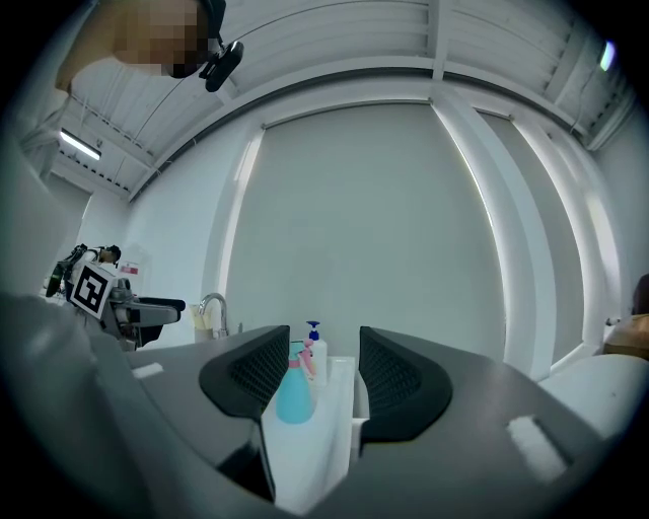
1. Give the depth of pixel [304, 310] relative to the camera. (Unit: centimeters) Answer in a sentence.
Measured from the camera, pixel [304, 310] is 69.9 centimeters away.
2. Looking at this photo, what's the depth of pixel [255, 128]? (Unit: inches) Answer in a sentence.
Seen from the camera, pixel [255, 128] lies at a depth of 42.4 inches.
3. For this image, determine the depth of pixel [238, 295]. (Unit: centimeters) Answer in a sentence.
Pixel [238, 295] lies at roughly 79.9 centimeters from the camera.
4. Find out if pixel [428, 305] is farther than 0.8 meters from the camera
No
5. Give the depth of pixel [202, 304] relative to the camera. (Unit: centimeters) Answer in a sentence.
The estimated depth of pixel [202, 304] from the camera is 42.2 centimeters.
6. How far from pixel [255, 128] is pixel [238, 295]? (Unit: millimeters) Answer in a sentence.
In the real scene, pixel [238, 295] and pixel [255, 128] are separated by 1430 millimeters, point to point.
